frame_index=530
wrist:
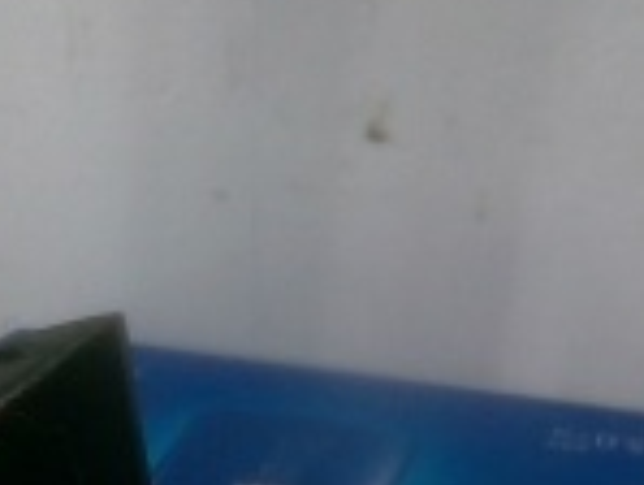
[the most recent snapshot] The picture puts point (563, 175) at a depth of 30 cm.
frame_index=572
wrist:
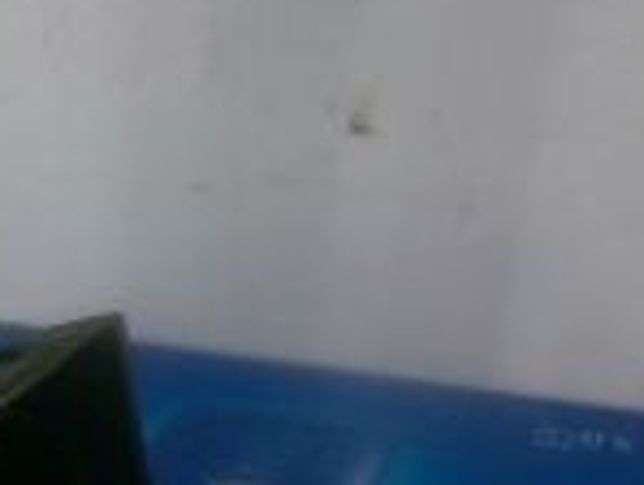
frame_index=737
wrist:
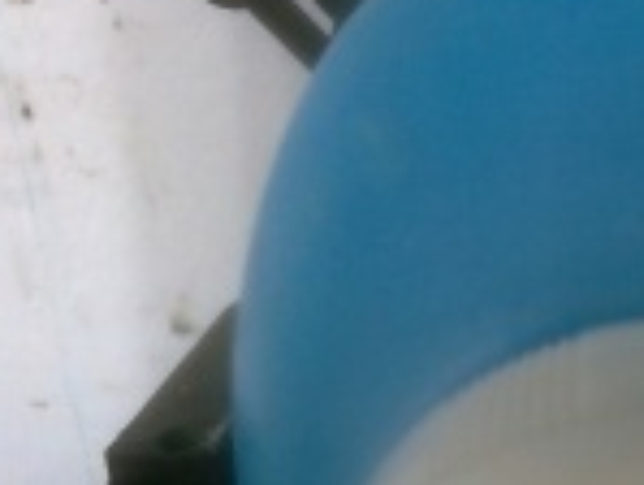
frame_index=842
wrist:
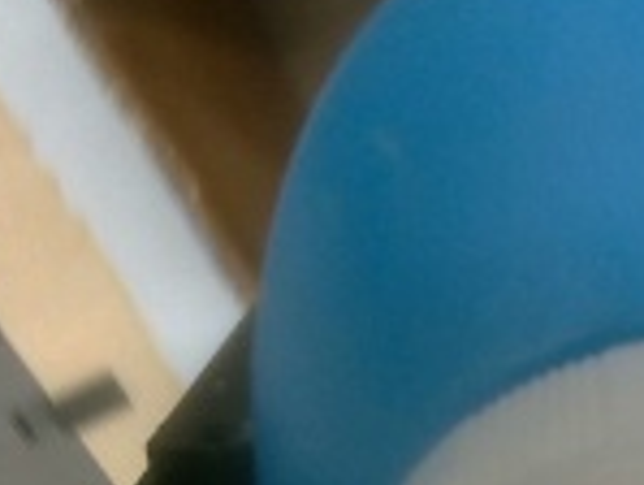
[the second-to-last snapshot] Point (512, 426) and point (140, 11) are 24 cm apart.
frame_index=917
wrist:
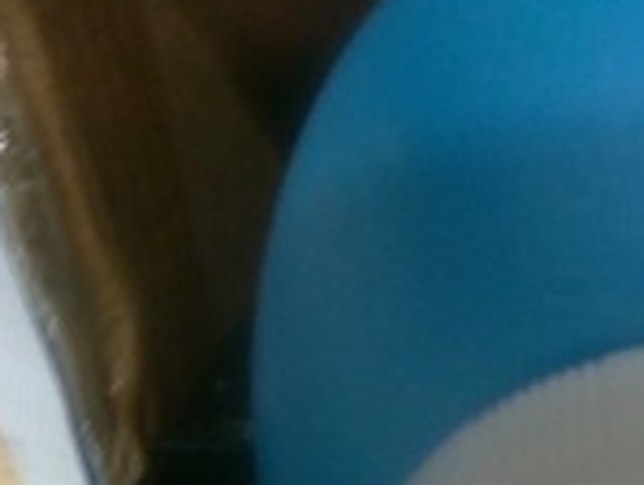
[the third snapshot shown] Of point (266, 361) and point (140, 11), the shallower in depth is point (266, 361).
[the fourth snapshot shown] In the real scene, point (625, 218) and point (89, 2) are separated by 23 cm, point to point.
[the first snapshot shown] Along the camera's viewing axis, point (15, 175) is 35 cm out.
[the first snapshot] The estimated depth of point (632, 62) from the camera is 29 cm.
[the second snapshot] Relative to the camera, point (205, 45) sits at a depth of 31 cm.
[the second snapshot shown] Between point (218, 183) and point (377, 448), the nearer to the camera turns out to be point (377, 448).
